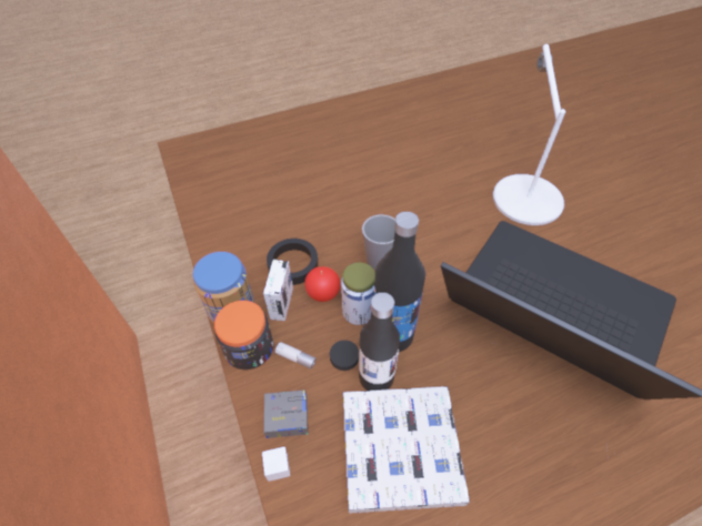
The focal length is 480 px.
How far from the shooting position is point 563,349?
75.9 centimetres

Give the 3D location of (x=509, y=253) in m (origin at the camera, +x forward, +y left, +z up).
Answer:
(0.964, -0.320, 0.019)

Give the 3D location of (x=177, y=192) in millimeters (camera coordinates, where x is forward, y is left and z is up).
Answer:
(1096, 399, 162)

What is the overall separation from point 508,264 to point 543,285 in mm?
77

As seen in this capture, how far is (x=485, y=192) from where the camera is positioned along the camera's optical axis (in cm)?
109.0

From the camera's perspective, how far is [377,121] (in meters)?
1.258

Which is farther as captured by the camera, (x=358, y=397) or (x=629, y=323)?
(x=629, y=323)

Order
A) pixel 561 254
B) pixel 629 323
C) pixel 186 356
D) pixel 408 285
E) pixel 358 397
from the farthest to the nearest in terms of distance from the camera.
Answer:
pixel 186 356 → pixel 561 254 → pixel 629 323 → pixel 358 397 → pixel 408 285

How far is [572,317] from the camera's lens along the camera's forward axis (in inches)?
34.20

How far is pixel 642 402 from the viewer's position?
0.784 metres

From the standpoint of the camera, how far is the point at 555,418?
2.519ft

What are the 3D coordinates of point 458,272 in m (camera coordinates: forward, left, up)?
(0.691, -0.155, -0.014)

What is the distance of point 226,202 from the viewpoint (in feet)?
3.528

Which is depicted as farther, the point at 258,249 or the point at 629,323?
the point at 258,249

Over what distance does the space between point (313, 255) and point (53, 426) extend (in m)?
0.570

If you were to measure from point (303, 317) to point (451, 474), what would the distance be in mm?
366

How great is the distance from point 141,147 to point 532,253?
2119 millimetres

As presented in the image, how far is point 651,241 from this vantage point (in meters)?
0.997

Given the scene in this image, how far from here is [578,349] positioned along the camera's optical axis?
0.703m

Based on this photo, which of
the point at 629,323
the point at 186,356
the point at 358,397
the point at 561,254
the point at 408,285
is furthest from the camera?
the point at 186,356

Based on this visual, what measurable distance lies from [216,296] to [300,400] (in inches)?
8.66

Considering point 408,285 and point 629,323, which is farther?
point 629,323

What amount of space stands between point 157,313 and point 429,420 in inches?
53.89
